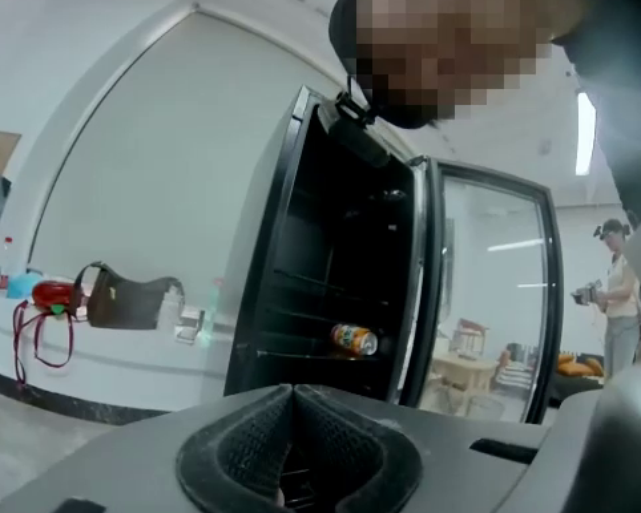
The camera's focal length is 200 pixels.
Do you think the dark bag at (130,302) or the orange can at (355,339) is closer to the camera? The orange can.
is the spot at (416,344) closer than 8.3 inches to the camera No.
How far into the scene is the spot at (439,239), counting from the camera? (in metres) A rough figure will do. ~0.44 metres.
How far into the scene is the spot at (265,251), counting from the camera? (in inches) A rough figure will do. ~10 inches.
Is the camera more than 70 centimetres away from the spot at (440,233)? No.
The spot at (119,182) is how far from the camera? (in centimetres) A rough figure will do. ~62 centimetres.
